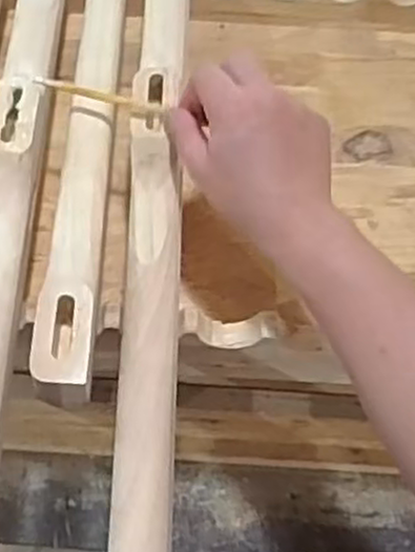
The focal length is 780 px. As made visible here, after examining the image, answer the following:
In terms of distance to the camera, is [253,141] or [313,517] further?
[313,517]

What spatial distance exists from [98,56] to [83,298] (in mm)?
210

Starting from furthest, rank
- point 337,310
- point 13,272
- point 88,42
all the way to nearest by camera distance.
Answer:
point 88,42 > point 13,272 > point 337,310

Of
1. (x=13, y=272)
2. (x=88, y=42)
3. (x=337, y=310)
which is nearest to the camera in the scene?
(x=337, y=310)

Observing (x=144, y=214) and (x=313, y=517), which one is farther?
(x=313, y=517)

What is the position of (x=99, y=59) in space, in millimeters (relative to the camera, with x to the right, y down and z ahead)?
(-78, -155, 558)

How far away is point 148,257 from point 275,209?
3.56 inches

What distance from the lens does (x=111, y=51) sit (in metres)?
0.567

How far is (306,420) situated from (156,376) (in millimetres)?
227

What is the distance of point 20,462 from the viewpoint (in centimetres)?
67.9

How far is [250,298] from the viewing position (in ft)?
1.818

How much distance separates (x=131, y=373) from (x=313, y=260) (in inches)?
4.76

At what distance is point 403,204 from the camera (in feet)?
2.018

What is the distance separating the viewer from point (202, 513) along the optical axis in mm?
674

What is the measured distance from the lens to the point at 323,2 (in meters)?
0.674

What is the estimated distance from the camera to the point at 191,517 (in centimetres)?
67.1

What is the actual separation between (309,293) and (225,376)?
0.131 m

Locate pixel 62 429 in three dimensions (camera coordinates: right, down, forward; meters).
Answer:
(-0.124, 0.132, 0.664)

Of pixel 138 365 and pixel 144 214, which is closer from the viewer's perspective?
pixel 138 365

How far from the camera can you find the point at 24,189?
49.4 cm

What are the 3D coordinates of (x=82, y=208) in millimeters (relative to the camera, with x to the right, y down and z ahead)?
(-79, -43, 487)

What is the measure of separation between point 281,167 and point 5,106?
0.634 feet

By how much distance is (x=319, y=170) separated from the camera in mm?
465
